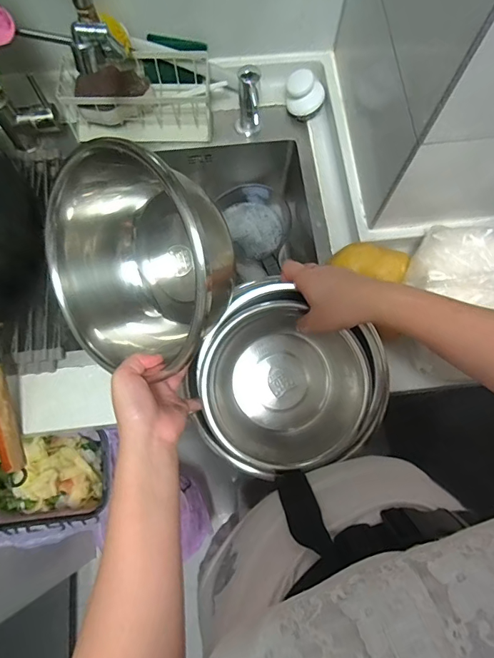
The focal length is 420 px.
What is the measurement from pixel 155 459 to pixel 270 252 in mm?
539

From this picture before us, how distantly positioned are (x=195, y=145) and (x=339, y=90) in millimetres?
261

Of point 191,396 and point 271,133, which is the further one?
point 271,133

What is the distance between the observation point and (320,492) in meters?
0.385

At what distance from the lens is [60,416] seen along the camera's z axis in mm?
594

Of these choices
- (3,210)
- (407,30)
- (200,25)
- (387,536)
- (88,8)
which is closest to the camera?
(387,536)

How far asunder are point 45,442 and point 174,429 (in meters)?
0.467

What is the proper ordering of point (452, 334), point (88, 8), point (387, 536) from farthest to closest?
1. point (88, 8)
2. point (452, 334)
3. point (387, 536)

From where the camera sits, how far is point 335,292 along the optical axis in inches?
16.56

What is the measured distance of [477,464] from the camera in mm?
917

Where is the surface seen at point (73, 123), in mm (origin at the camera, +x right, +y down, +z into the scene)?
(-288, -343, 695)

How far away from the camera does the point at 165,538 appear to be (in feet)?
1.181

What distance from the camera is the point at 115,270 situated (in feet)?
1.672

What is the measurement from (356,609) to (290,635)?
0.115 feet

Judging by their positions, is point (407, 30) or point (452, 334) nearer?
point (452, 334)

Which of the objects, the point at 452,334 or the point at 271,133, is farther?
the point at 271,133

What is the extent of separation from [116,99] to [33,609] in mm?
890

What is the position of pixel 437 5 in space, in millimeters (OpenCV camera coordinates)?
(264, -447, 577)

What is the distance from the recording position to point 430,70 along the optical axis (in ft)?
2.055

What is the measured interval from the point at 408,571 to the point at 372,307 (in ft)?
0.790

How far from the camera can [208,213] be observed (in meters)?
0.408

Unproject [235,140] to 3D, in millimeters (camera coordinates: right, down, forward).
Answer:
(-21, -335, 744)

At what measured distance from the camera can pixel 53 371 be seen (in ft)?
1.992
